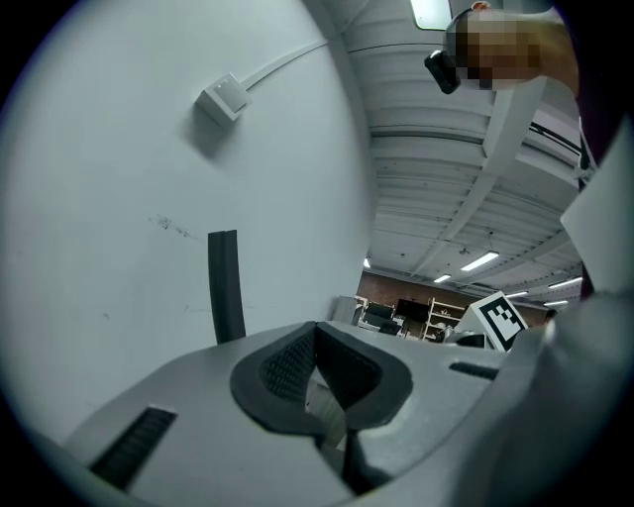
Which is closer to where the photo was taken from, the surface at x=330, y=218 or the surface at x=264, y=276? Looks like the surface at x=264, y=276.
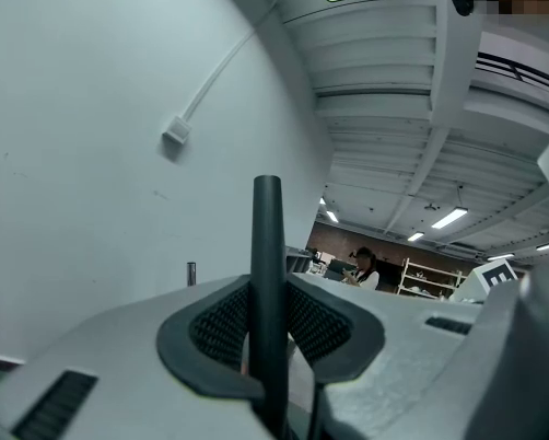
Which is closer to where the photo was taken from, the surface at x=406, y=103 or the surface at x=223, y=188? Looks like the surface at x=223, y=188.
